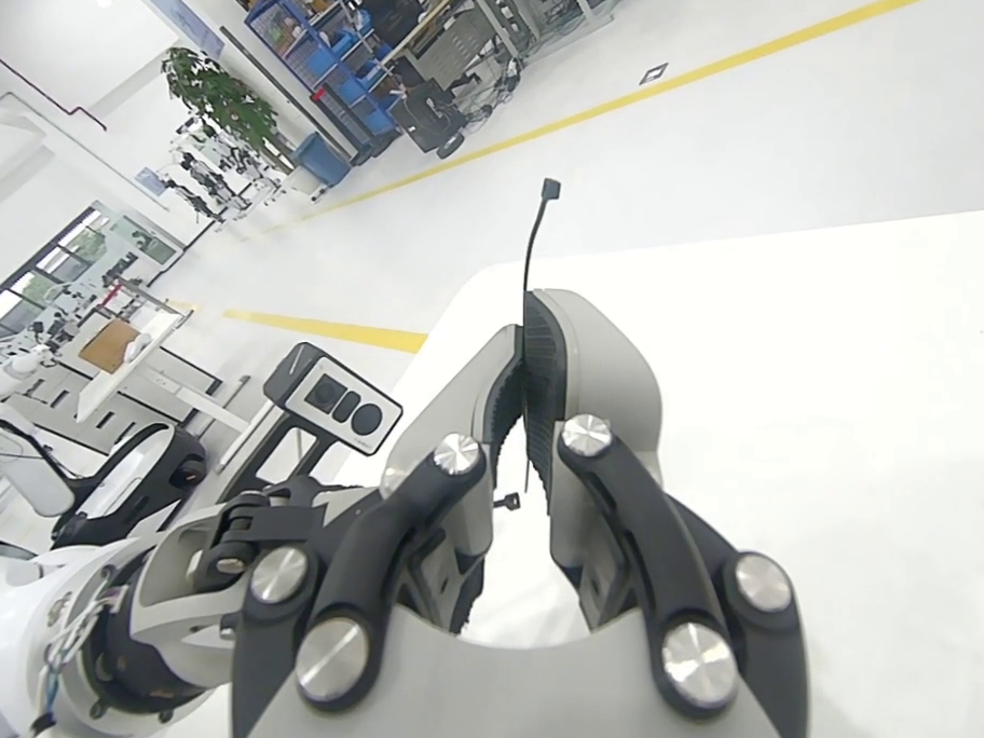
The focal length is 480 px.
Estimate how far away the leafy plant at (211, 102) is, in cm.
495.4
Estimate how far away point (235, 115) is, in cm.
480.7
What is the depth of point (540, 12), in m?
3.810
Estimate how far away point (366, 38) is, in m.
4.222
